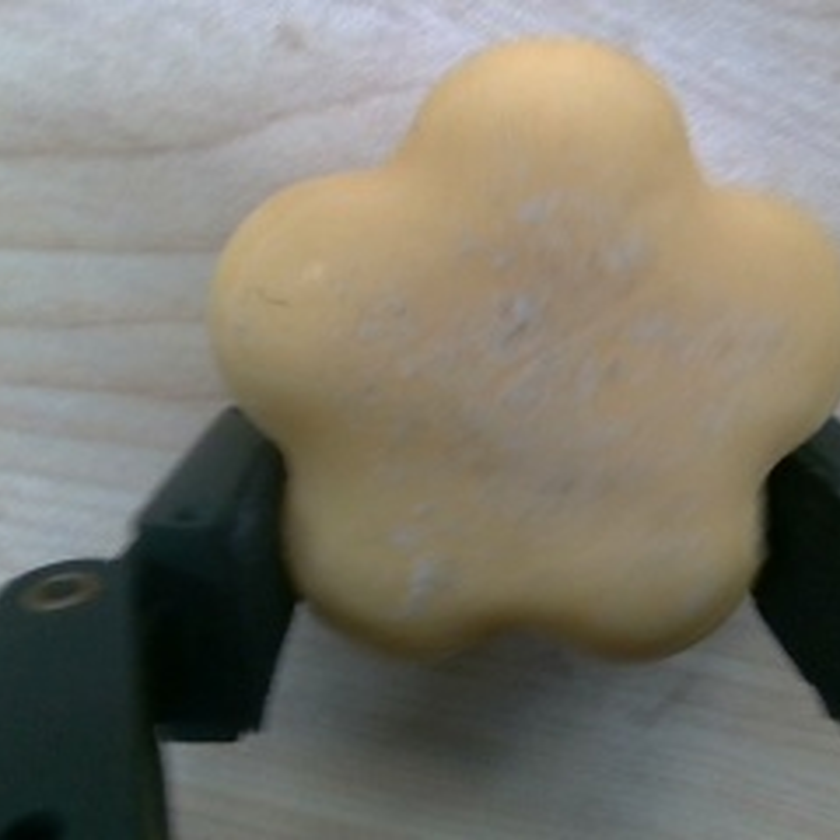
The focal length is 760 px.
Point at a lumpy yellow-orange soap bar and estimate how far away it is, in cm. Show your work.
Pixel: (533, 327)
Edge pixels: (289, 556), (784, 207)
Size in pixels = sqrt((784 - 289)**2 + (556 - 207)**2) = 606 px
Physical size ~ 5.9 cm
Distance from the camera = focal length * physical size / size in pixels = 760 * 5.9 / 606 = 7.4 cm
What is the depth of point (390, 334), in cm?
6.7
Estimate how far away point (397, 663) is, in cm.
11.1
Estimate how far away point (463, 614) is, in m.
0.072
